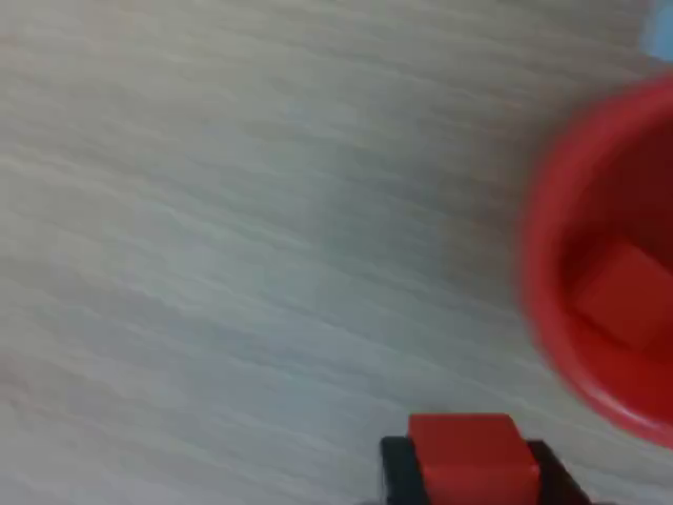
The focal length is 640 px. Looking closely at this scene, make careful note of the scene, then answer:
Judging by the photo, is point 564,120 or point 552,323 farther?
point 564,120

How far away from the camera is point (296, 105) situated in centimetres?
23.4

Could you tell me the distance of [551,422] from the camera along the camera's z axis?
0.249m

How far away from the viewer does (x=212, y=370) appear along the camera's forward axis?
0.898 feet

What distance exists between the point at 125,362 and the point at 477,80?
0.186m

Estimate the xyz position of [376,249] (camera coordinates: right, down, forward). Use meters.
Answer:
(0.016, -0.002, 0.243)

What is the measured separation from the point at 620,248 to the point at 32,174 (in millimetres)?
222

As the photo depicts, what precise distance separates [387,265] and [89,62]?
0.136 meters

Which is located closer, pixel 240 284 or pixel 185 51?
pixel 185 51

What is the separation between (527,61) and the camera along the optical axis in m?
0.214

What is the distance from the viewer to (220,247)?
256mm

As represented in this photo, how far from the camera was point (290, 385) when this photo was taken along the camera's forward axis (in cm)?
26.8

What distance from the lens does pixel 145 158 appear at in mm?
251

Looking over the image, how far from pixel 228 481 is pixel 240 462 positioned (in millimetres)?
12

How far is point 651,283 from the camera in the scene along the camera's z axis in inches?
7.64

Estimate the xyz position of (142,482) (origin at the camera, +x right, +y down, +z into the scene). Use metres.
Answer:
(-0.089, 0.105, 0.299)

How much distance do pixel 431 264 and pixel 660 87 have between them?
112mm

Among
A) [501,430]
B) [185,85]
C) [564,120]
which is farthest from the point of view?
[185,85]

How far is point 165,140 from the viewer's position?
0.813 feet

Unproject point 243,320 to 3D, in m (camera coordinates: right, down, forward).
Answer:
(-0.038, 0.027, 0.264)

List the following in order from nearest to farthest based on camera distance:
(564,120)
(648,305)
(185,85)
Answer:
1. (648,305)
2. (564,120)
3. (185,85)

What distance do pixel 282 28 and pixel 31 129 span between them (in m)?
0.111

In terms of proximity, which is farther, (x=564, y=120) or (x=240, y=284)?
(x=240, y=284)
